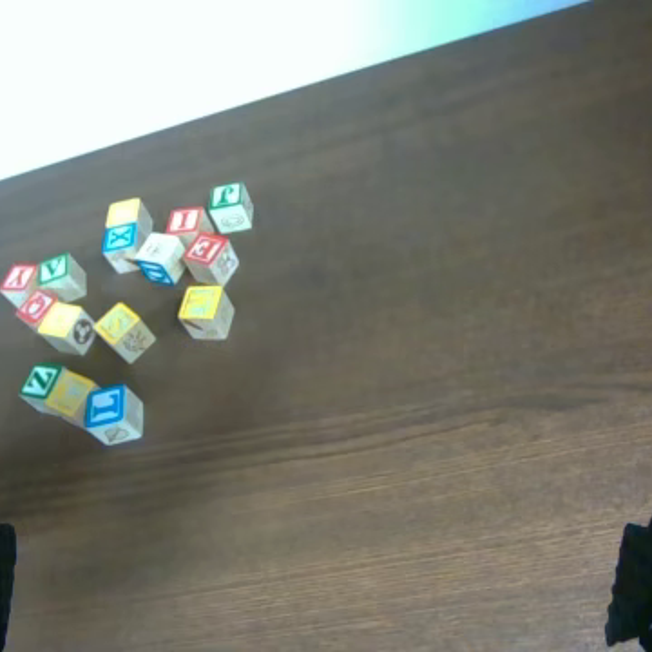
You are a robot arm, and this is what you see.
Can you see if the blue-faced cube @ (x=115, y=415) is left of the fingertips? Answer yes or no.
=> yes
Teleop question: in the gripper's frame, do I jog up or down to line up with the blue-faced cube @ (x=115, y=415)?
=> down
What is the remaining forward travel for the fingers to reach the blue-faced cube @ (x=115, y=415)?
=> 27.8 cm
